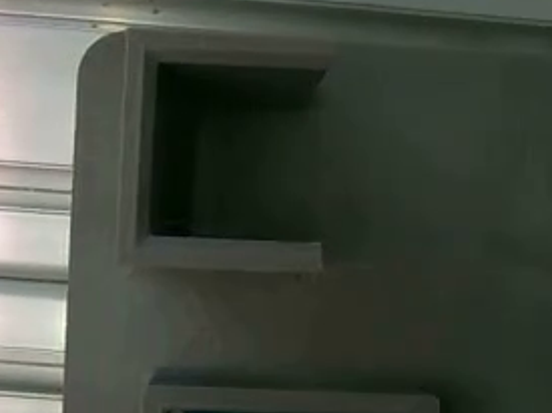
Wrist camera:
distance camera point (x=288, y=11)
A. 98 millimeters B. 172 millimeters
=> B
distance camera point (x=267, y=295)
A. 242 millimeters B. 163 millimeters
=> B
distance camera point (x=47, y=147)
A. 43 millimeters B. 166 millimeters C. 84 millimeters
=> B
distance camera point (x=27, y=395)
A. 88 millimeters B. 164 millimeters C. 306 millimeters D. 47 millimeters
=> B
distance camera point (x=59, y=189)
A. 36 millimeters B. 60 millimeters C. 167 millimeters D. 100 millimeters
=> C
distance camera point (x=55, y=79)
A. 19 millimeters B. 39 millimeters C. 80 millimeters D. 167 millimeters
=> D
